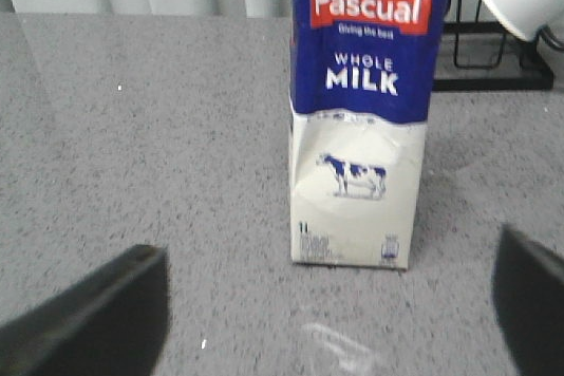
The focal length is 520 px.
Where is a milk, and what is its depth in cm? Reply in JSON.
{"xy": [369, 3], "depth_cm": 22.7}
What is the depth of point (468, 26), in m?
0.590
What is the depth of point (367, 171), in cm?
27.8
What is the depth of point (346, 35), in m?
0.238
